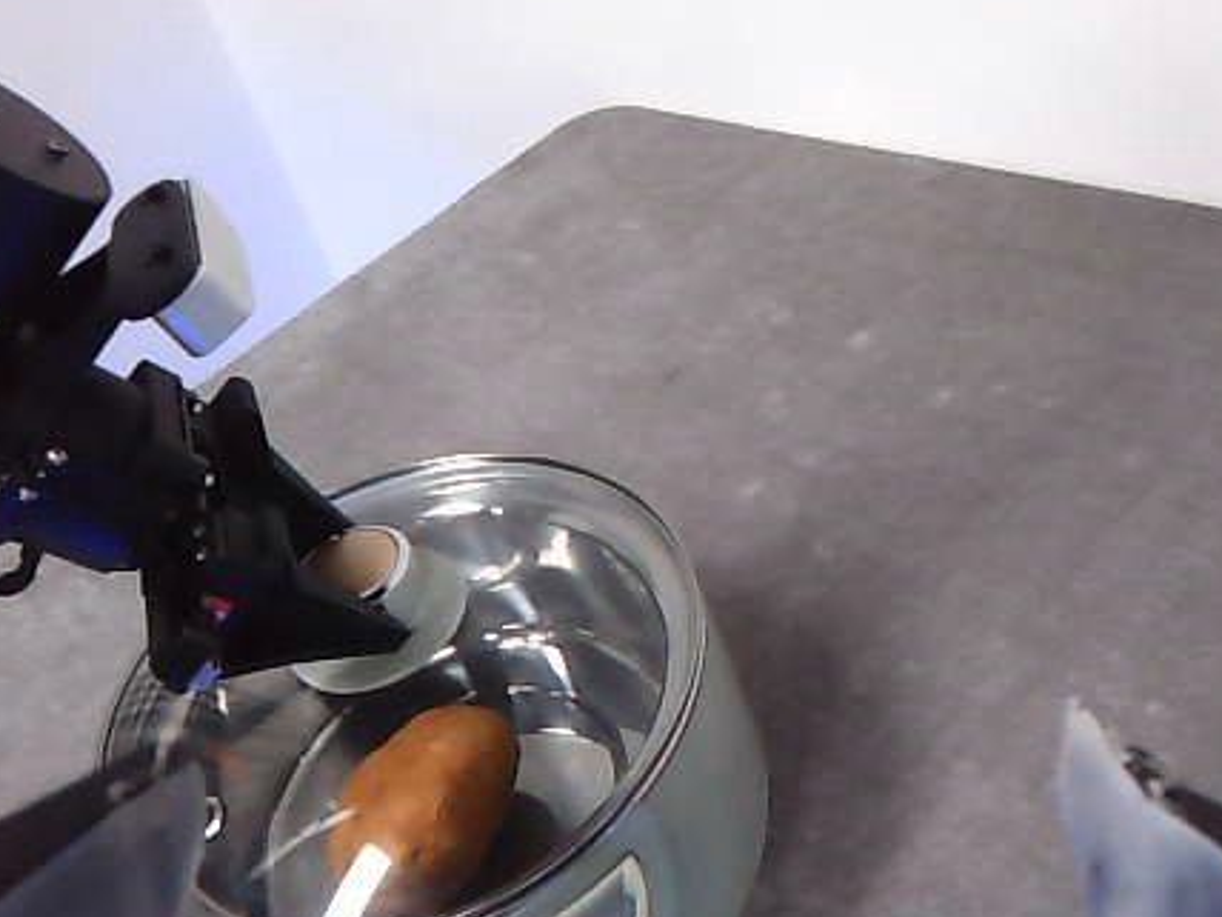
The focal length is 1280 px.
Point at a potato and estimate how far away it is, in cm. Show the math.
Position in the image: (429, 795)
Edges: (372, 909), (473, 707)
Size in the image = sqrt((473 - 372)^2 + (909 - 707)^2) = 226 px
True size: about 8.5 cm
Distance from the camera = focal length * true size / size in the image = 1280 * 8.5 / 226 = 48.1 cm
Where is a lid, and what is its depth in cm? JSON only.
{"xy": [575, 638], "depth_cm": 58.3}
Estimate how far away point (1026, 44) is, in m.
0.821
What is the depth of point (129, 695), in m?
0.507
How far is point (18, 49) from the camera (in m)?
1.353
